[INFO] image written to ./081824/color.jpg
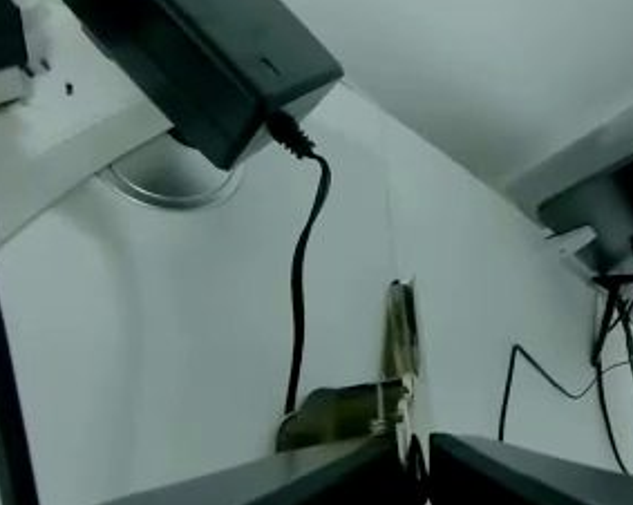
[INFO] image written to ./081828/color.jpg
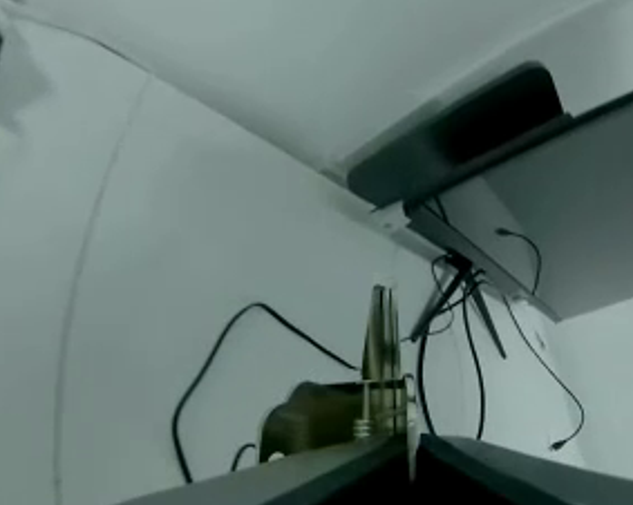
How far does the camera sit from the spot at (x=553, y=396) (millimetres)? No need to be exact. 718 mm
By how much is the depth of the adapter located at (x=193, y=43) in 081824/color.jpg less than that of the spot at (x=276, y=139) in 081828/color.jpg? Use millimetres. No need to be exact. 365 mm
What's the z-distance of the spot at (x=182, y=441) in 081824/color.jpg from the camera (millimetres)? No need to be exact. 96 mm
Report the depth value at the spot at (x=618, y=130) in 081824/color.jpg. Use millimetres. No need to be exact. 319 mm
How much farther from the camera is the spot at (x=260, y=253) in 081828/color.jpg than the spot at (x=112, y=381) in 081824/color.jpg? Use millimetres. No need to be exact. 180 mm
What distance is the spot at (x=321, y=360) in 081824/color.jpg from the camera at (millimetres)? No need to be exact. 134 mm
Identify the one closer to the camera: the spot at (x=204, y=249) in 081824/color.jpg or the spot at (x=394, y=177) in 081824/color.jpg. The spot at (x=204, y=249) in 081824/color.jpg
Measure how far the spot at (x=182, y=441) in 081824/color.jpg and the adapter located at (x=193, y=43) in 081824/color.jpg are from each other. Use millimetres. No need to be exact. 110 mm
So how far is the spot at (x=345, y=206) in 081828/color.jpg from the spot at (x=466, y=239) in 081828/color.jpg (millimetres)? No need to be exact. 152 mm
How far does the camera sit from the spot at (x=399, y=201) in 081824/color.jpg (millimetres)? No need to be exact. 214 mm
